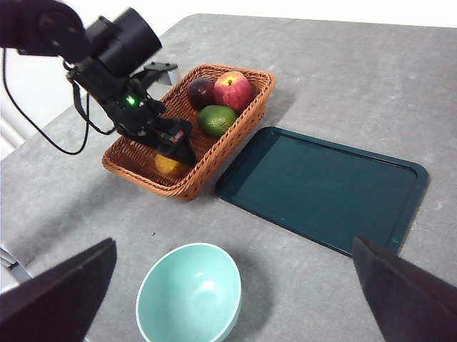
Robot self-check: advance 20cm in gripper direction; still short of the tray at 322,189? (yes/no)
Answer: Yes
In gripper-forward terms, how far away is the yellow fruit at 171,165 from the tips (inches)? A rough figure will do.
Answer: 15in
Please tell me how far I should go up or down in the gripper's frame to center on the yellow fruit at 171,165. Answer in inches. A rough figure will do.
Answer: 4in down
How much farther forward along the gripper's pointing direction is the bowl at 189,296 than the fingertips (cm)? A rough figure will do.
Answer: 21cm
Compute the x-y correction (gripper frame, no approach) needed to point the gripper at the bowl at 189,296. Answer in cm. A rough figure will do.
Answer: 6cm left / 22cm down
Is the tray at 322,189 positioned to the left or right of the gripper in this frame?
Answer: Right
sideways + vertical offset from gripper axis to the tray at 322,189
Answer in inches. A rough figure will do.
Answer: 5in right / 5in down
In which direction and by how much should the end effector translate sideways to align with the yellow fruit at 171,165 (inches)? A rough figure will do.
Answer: 4in left
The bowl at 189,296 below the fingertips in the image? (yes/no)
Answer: Yes
